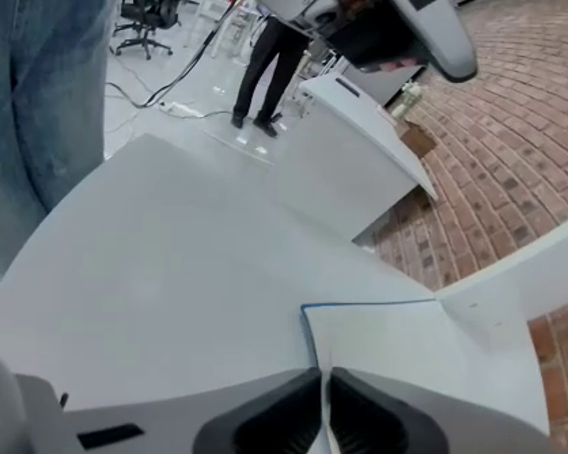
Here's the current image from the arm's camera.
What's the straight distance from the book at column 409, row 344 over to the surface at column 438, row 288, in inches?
19.1 in
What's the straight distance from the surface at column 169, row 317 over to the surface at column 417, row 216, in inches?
33.9 in
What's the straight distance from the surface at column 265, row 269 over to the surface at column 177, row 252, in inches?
2.3 in
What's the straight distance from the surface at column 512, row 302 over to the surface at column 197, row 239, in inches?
15.0 in
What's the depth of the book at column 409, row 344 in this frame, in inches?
5.3 in
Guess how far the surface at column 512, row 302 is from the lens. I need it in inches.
6.4 in
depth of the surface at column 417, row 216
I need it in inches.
28.2 in
